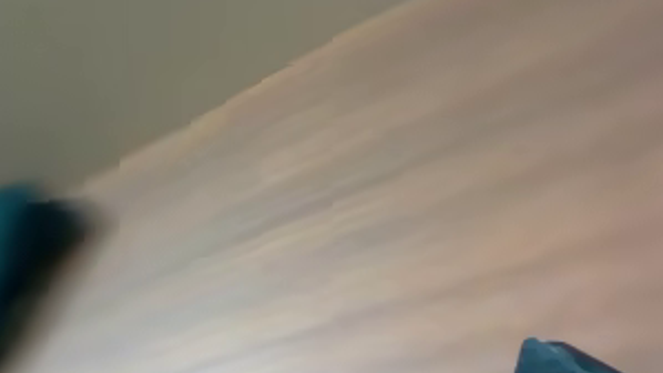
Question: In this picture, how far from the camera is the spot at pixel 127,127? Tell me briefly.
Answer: It's 74cm away.

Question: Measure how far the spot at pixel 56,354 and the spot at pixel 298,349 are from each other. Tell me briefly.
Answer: ~26cm

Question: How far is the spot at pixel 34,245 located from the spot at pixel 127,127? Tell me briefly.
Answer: About 16cm apart.

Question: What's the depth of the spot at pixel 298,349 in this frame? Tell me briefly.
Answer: Estimated at 40cm.

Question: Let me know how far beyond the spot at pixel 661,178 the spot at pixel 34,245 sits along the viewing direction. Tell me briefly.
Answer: My estimate is 33cm.

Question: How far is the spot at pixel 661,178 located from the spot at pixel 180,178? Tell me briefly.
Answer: Just about 41cm.

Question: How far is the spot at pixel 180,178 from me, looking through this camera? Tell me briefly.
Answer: Roughly 64cm from the viewpoint.

